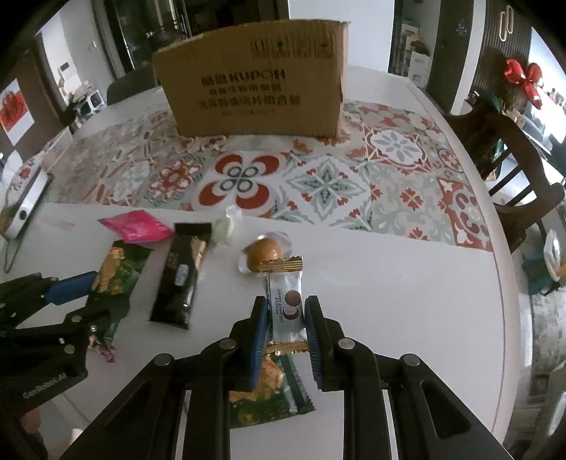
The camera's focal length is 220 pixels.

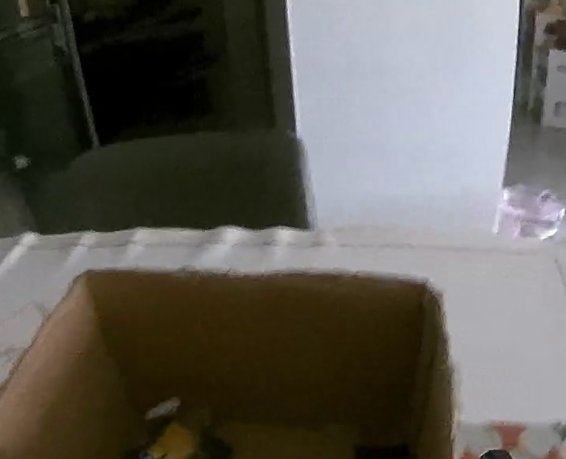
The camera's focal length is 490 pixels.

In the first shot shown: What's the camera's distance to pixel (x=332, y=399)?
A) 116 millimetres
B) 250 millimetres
A

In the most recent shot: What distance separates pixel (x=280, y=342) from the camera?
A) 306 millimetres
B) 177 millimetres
A

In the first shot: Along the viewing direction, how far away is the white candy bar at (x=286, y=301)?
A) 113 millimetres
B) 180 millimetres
A

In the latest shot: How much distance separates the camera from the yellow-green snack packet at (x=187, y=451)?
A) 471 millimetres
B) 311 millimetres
B

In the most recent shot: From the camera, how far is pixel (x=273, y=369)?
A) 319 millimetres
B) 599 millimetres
A

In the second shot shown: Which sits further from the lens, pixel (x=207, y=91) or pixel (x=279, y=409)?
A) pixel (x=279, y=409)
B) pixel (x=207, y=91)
B

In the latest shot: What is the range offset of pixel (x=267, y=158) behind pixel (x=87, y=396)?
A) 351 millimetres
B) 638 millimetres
A

